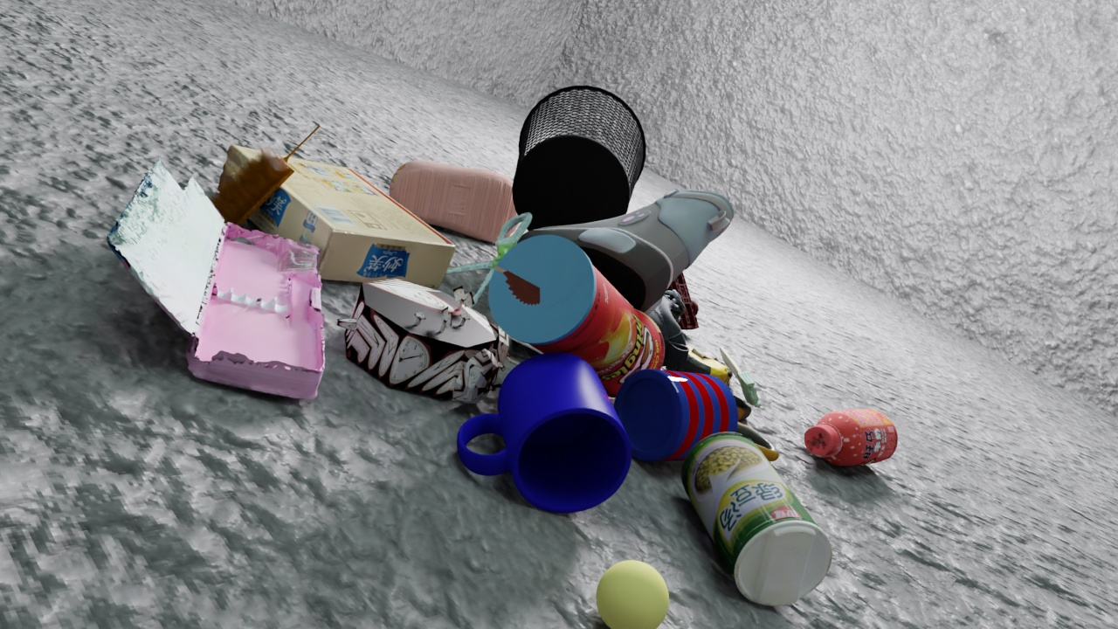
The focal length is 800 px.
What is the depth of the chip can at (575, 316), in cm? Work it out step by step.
Edge pixels: (523, 238), (655, 369)
Real size parallel to the image plane ≈ 15.4 cm
Size in pixels = sqrt((655 - 523)^2 + (369 - 238)^2) = 186 px
Depth = focal length * real size / size in pixels = 800 * 15.4 / 186 = 66.2 cm
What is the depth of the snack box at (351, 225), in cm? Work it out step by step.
Edge pixels: (235, 145), (433, 288)
Real size parallel to the image plane ≈ 25.0 cm
Size in pixels = sqrt((433 - 235)^2 + (288 - 145)^2) = 244 px
Depth = focal length * real size / size in pixels = 800 * 25.0 / 244 = 82.0 cm
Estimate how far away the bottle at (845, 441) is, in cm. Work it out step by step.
Edge pixels: (805, 444), (896, 430)
Real size parallel to the image plane ≈ 9.8 cm
Size in pixels = sqrt((896 - 805)^2 + (444 - 430)^2) = 92 px
Depth = focal length * real size / size in pixels = 800 * 9.8 / 92 = 85.2 cm
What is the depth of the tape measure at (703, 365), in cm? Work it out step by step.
Edge pixels: (682, 361), (732, 375)
Real size parallel to the image plane ≈ 5.8 cm
Size in pixels = sqrt((732 - 682)^2 + (375 - 361)^2) = 52 px
Depth = focal length * real size / size in pixels = 800 * 5.8 / 52 = 89.2 cm
